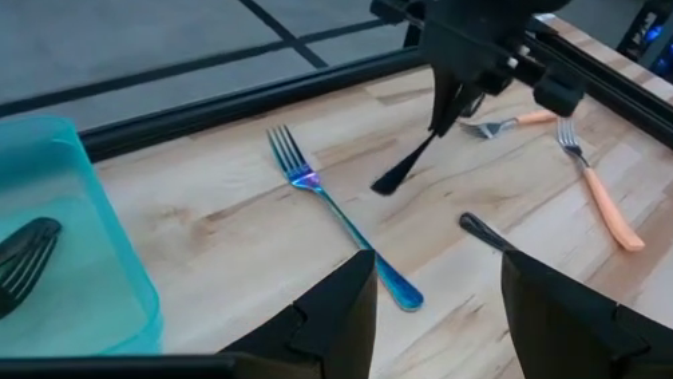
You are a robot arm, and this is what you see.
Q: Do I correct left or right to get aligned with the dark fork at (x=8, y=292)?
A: Left.
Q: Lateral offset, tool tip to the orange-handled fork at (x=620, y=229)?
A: 20.2 cm right.
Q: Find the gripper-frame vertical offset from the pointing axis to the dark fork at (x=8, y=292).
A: 8.9 cm down.
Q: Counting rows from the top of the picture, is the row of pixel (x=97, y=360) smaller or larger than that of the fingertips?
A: Larger.
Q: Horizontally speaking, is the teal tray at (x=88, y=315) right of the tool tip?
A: Nope.
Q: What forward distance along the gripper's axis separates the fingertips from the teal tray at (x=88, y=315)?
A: Approximately 13.2 cm.
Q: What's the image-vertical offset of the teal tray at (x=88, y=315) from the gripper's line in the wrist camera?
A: 10.9 cm down.
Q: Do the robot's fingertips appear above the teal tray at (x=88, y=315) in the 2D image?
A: Yep.
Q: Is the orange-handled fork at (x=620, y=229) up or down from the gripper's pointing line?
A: Down.
